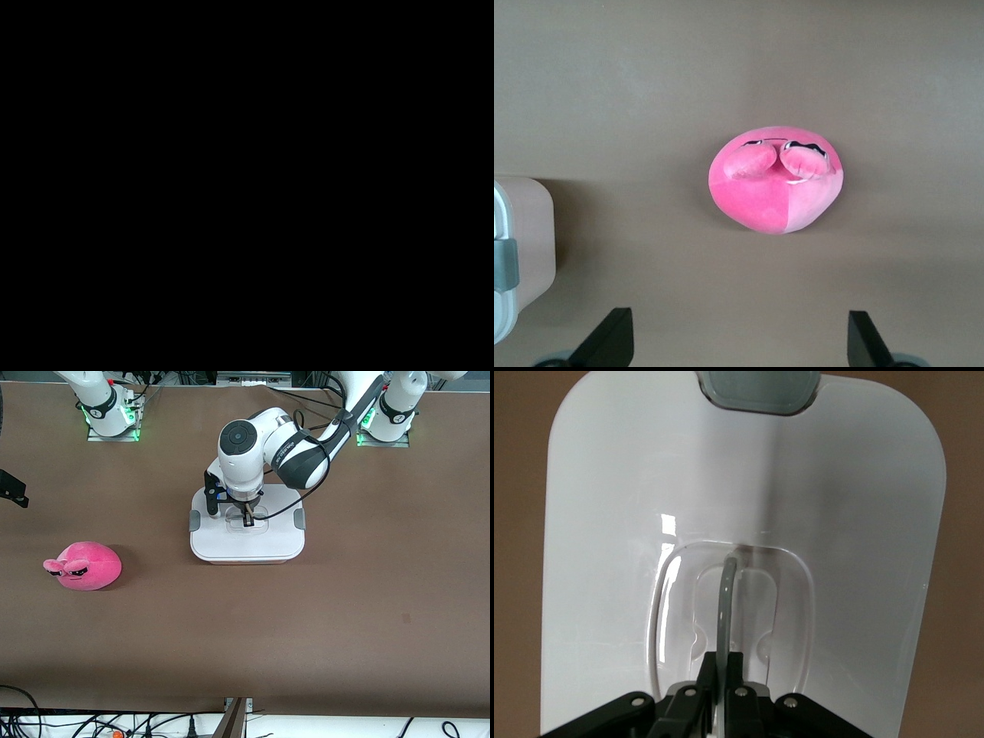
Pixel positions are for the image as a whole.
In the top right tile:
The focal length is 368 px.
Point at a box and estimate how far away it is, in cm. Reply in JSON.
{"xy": [501, 261], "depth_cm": 44.7}
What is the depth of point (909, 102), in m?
0.560
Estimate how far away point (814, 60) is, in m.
0.554
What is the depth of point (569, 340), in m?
0.627
